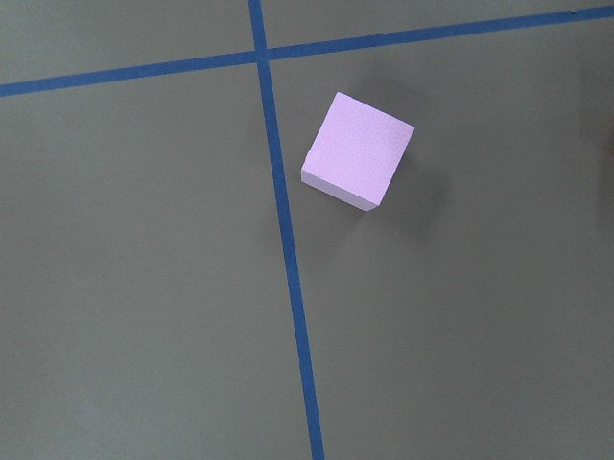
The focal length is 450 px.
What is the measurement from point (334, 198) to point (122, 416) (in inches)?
9.96

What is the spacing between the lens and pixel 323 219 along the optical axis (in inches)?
14.74

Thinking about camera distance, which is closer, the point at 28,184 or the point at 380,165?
the point at 380,165

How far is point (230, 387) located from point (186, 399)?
0.124 ft

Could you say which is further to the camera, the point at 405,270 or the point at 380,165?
the point at 405,270

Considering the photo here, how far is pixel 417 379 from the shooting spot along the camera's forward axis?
1.226ft

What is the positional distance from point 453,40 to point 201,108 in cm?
22.0

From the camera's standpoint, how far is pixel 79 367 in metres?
0.37

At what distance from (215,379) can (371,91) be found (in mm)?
275

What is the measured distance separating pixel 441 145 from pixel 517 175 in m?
0.07

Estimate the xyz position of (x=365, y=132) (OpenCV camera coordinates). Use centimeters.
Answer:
(4.0, -6.9, 30.9)

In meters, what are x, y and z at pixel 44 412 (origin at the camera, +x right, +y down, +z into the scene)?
(-0.218, 0.150, 0.368)

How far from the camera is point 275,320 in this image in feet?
1.22

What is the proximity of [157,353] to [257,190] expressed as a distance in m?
0.16

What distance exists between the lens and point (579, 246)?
377mm

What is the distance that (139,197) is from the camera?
37.1 cm

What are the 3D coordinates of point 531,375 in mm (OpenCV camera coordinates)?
(189, 121, 375)

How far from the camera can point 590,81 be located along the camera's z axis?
1.244 feet

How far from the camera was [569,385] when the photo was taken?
375 millimetres

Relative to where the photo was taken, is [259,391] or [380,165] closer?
[380,165]

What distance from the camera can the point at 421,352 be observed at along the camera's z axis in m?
0.37
